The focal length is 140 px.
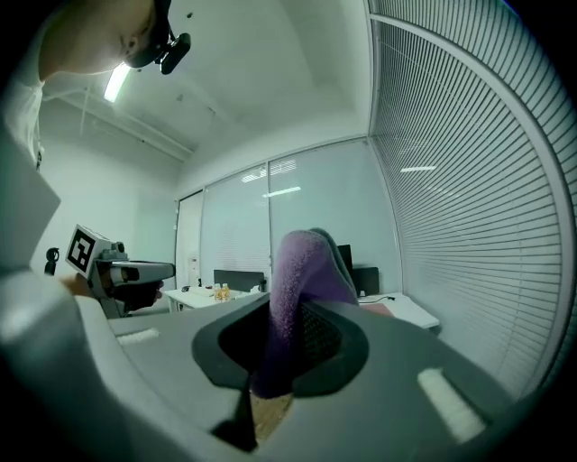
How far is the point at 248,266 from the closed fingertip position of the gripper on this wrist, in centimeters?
167.3

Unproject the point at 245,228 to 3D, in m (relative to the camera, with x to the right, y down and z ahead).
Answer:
(-0.539, 0.013, 1.756)

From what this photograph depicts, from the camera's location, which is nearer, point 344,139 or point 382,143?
point 382,143

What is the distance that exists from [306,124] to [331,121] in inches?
13.38

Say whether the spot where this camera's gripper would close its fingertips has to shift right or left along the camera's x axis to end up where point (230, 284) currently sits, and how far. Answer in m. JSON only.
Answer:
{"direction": "left", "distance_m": 0.746}

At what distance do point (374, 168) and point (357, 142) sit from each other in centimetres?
41.1

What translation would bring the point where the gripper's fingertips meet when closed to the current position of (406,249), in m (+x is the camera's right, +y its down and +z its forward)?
(1.091, 0.144, 0.897)

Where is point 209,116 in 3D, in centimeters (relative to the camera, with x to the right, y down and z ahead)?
(-151.3, -218.1, 204.0)

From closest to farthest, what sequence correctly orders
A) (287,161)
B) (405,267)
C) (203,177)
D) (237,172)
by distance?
(405,267) → (287,161) → (237,172) → (203,177)

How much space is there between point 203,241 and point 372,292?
2414 millimetres

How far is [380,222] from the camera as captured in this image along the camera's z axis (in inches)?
47.19

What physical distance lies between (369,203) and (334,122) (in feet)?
3.899

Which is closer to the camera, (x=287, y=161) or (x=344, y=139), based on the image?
(x=344, y=139)

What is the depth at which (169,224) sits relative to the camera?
2.433 m

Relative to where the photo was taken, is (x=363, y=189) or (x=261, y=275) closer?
(x=363, y=189)

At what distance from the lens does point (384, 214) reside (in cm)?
119.5

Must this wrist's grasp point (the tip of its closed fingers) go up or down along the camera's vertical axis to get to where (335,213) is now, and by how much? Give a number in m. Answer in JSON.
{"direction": "up", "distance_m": 0.203}

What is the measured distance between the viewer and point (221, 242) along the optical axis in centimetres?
188.9

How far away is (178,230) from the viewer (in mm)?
2481

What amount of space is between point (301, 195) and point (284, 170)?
0.443 meters

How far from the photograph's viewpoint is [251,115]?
212.0 centimetres

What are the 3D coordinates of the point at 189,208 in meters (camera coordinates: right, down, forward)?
(-1.940, -0.378, 2.401)

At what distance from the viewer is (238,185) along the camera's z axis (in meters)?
1.932

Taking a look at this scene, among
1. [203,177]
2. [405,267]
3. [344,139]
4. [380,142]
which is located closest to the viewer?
[405,267]

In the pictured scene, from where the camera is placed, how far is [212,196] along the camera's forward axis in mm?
2137

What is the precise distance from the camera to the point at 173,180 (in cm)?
259.6

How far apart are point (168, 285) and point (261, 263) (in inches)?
91.74
